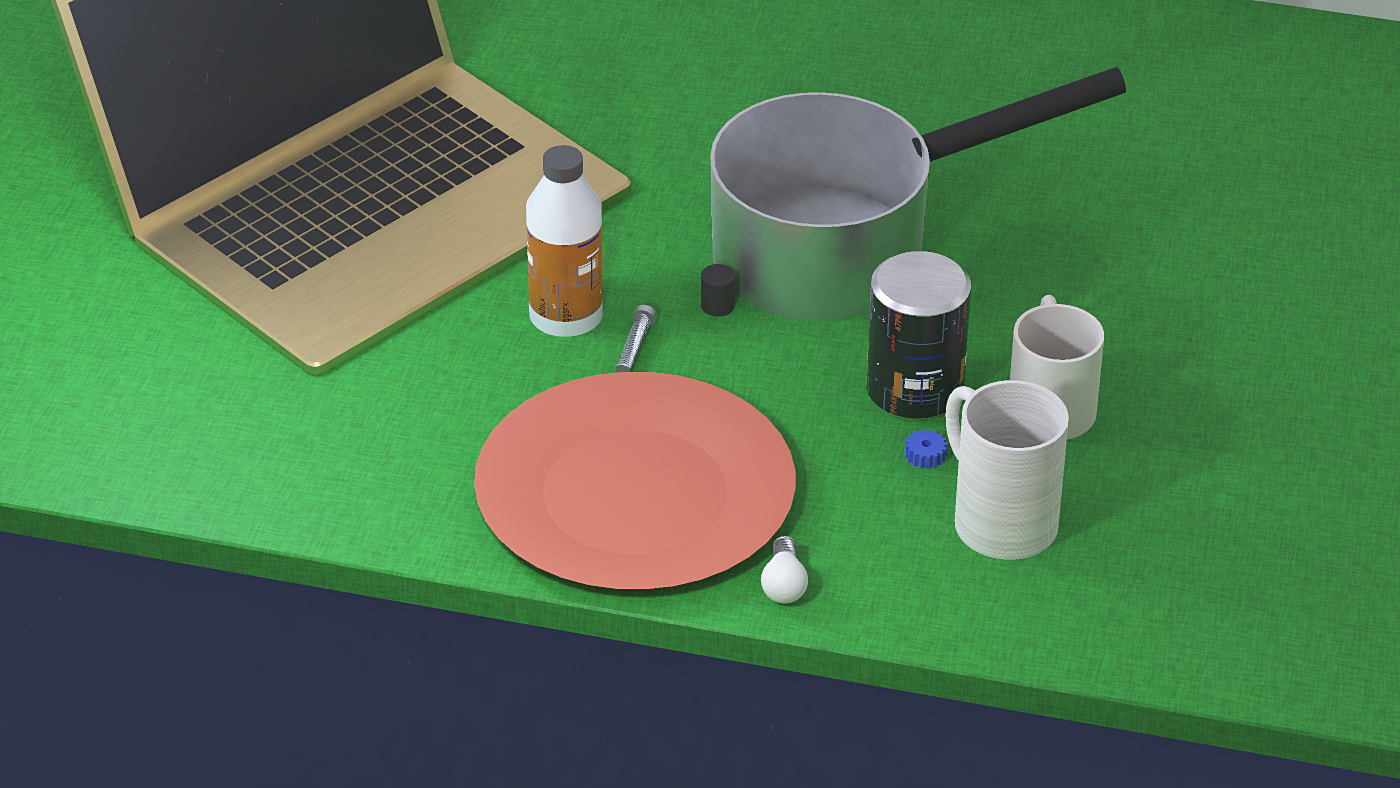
I'd like to know the distance between the bolt at pixel (636,336) and the pot at pixel (840,184).
Answer: About 25 centimeters.
So how far away from us is the spot at (560,279) in this picture?
Answer: About 293 centimeters.
How far does the bolt at pixel (636,336) lie from the point of view of this shot?
Answer: About 294 centimeters.
How far from the cylinder at pixel (717,290) is the mug at pixel (1008,466)?
Answer: About 34 centimeters.
Compute the depth of the mug at pixel (1008,466) in camera coordinates.
Answer: About 272 centimeters.
Could you check if the spot at (923,143) is closer to the camera than 200 centimeters? Write 1 for yes and 0 for no.
Answer: 0
Less than 100 centimeters from the camera: is that where the cylinder at pixel (717,290) is? Write 1 for yes and 0 for no.
Answer: 0
How far away does the pot at pixel (840,184) sit from the point where this was shot?
Answer: About 309 centimeters.
